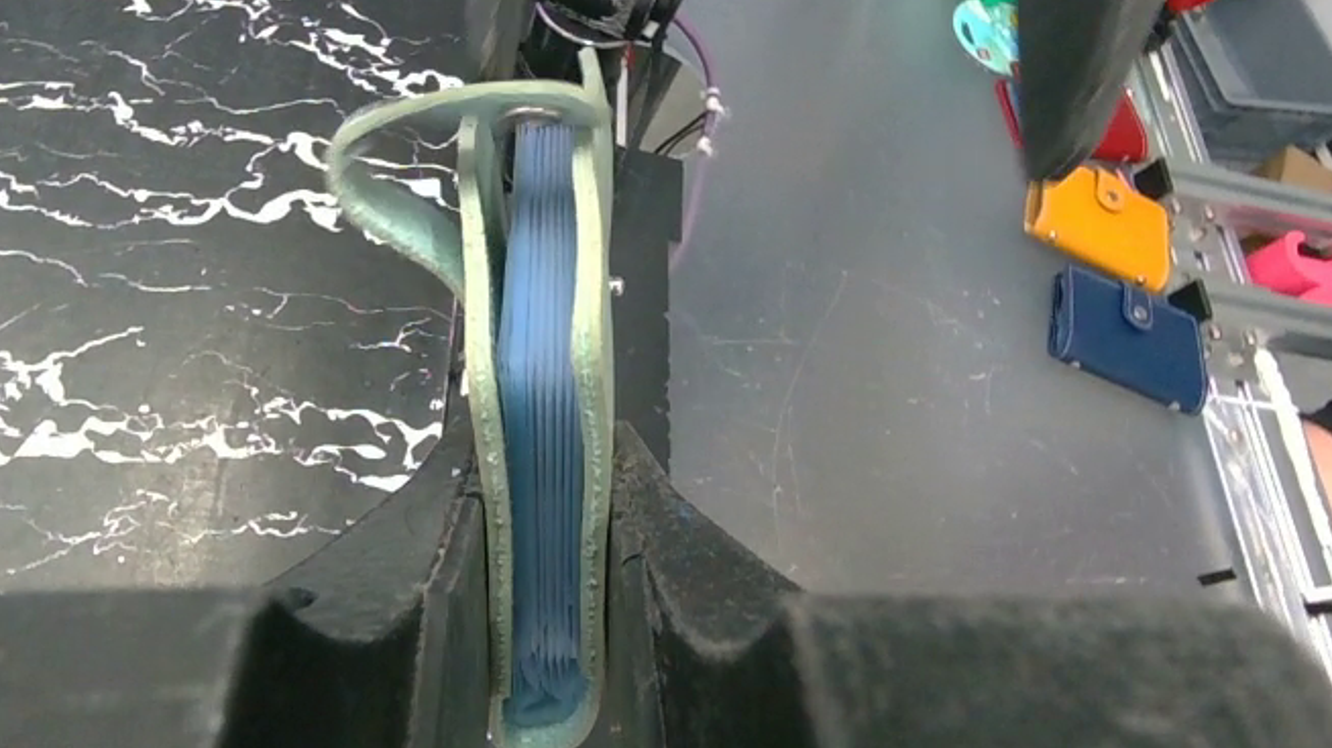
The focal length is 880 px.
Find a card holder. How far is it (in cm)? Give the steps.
Pixel: (1127, 333)
Edges: (1053, 305), (1204, 367)
Size in the image = sqrt((1204 - 1053)**2 + (367 - 305)**2) = 163 px
Physical size ~ 11.2 cm
Distance from the camera = focal length * physical size / size in the image = 880 * 11.2 / 163 = 60.5 cm
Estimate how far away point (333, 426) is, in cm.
44.7
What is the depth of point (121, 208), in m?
0.470
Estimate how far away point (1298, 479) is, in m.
0.596
